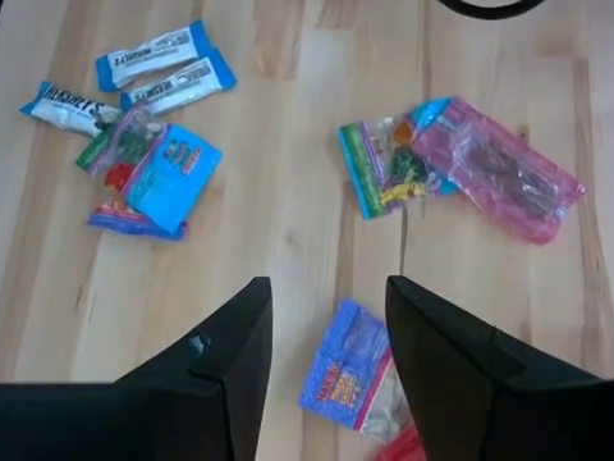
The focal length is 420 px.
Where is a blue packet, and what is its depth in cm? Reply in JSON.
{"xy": [166, 183], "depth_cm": 29.9}
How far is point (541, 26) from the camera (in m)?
0.321
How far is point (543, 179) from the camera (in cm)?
28.9
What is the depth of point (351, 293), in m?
0.286
